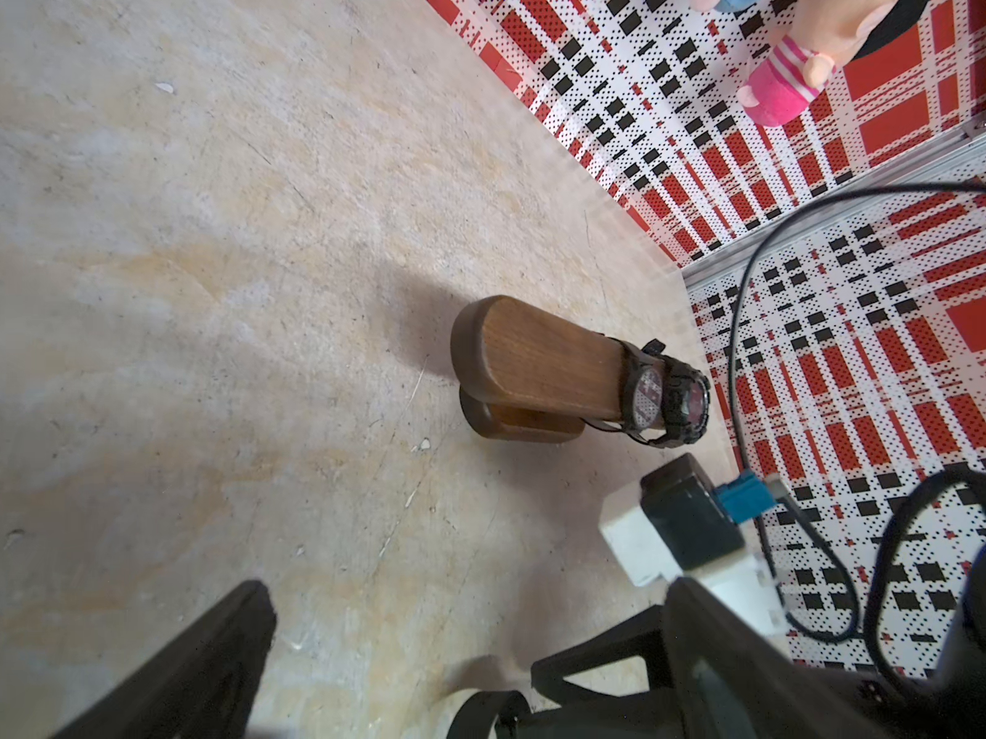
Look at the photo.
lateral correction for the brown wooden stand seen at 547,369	Right.
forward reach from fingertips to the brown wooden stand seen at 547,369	0.128 metres.
